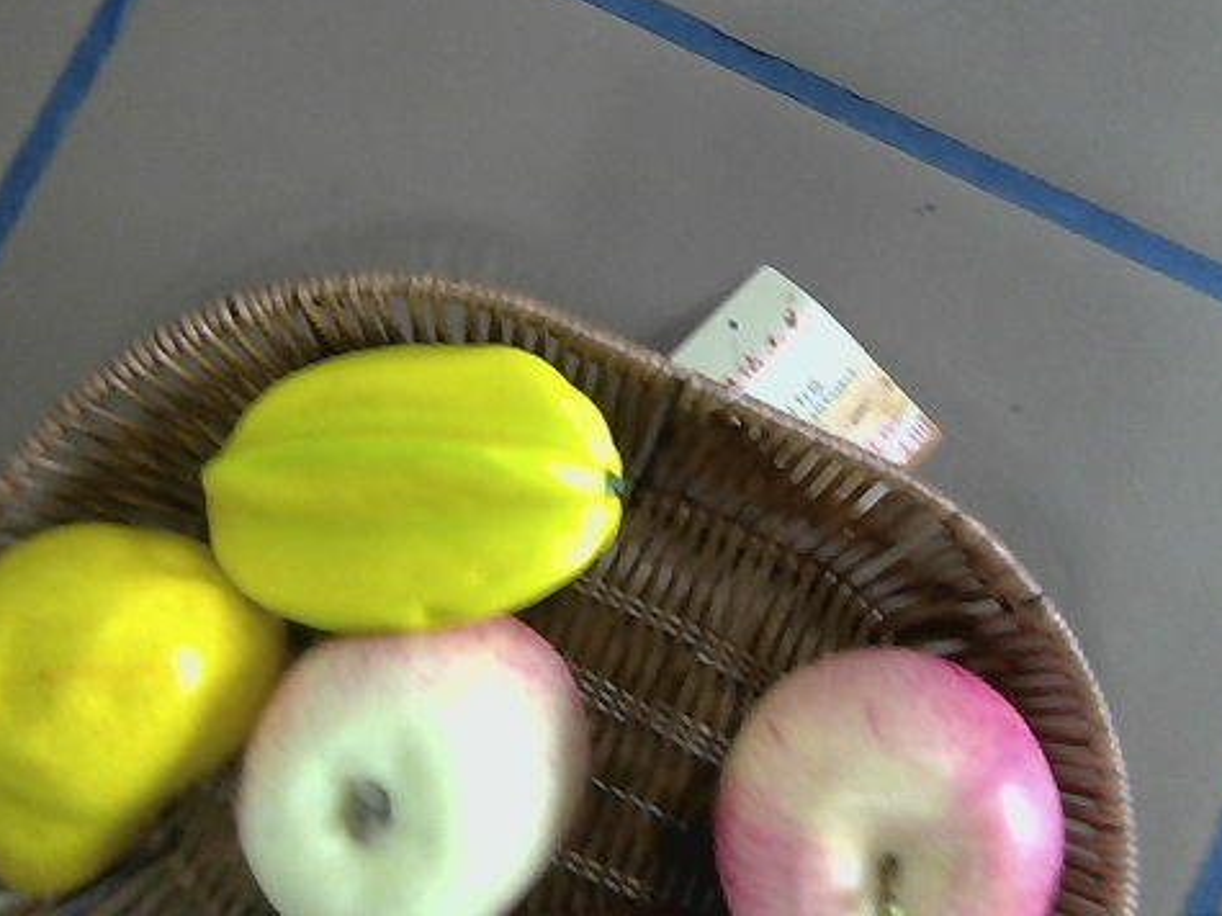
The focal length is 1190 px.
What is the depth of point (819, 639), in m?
0.33
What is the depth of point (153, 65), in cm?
35.3
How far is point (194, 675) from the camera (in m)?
0.27
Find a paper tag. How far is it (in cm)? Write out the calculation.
Position in the image: (770, 343)
Endpoints: (716, 310), (918, 407)
Size in pixels = sqrt((918 - 716)**2 + (407 - 310)**2) = 224 px
Physical size ~ 6.5 cm
Distance = focal length * physical size / size in pixels = 1190 * 6.5 / 224 = 34.5 cm
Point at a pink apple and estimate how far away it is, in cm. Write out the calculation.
Position in the image: (888, 788)
Endpoints: (721, 782), (1053, 782)
Size in pixels = 1053 - 721 = 332 px
Physical size ~ 7.5 cm
Distance = focal length * physical size / size in pixels = 1190 * 7.5 / 332 = 26.9 cm
